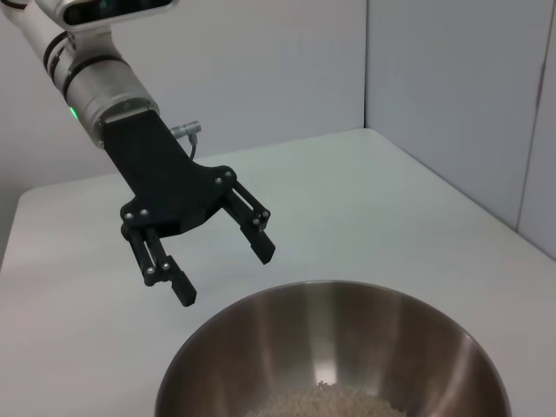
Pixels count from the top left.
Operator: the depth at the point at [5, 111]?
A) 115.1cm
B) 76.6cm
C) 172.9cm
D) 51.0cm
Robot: B
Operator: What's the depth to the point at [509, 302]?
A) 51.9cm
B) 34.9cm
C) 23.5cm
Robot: A
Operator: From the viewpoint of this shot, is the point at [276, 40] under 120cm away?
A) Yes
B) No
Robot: A
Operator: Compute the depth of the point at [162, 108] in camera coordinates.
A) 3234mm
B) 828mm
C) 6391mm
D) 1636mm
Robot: B
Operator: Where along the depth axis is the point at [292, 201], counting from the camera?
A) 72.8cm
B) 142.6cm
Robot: A
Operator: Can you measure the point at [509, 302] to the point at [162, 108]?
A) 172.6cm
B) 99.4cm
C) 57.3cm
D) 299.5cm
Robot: C
